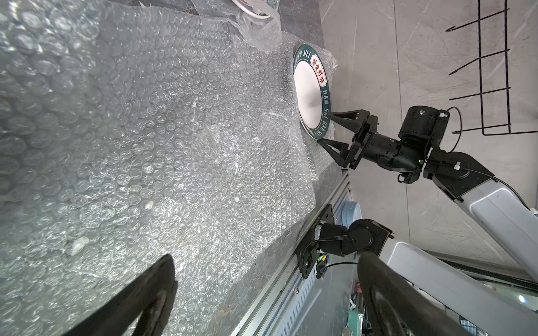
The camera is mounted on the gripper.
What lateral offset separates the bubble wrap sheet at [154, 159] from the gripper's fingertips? 0.110 metres left
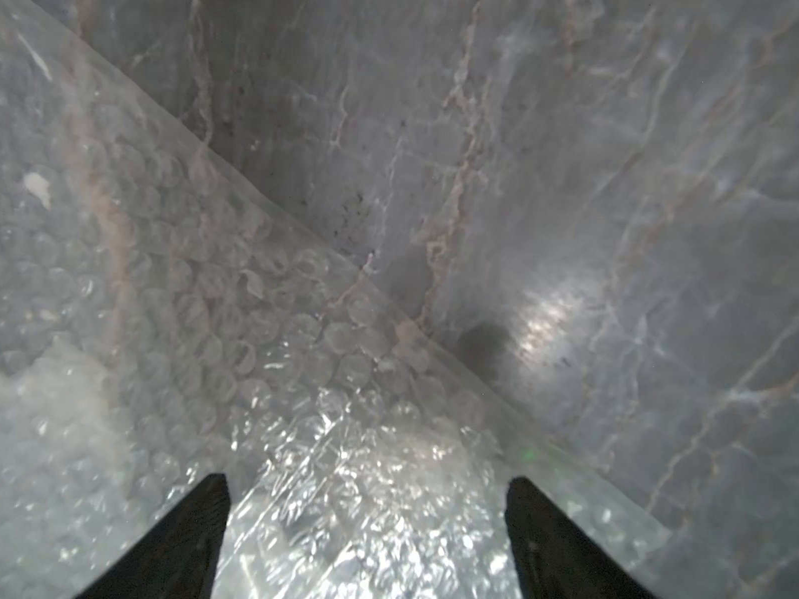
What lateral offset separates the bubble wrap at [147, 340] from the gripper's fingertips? 0.074 metres left
